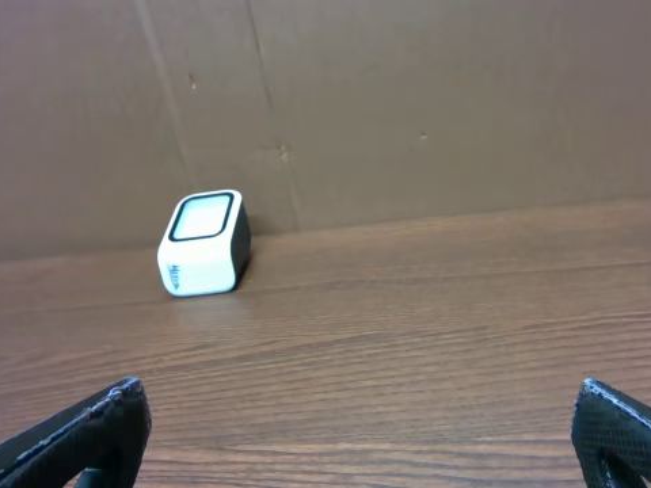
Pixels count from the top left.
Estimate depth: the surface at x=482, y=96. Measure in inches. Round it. Depth: 21in.
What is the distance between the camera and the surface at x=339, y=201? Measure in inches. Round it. 25in or so.
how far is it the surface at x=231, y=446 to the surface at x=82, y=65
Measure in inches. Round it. roughly 22in
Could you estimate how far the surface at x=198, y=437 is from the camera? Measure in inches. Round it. I'd say 13in.
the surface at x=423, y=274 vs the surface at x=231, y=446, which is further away The surface at x=423, y=274 is the more distant one.
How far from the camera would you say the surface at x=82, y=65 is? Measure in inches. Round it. Approximately 24in.
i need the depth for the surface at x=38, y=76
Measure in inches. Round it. Depth: 25in.
